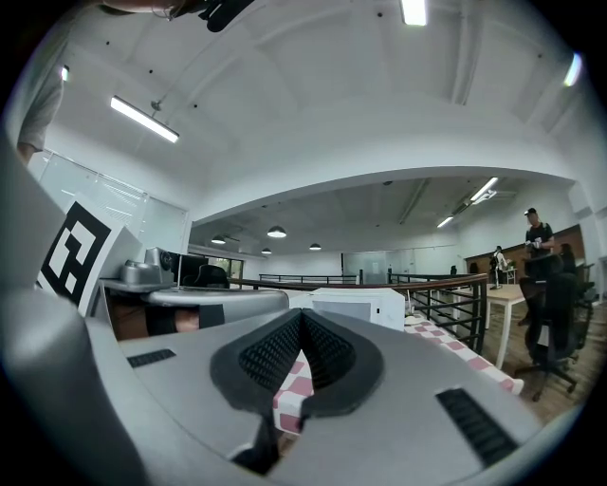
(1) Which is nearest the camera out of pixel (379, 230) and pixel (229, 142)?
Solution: pixel (229, 142)
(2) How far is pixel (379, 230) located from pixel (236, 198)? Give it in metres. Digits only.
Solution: 5.58
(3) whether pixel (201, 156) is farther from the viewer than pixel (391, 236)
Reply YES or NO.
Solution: NO.
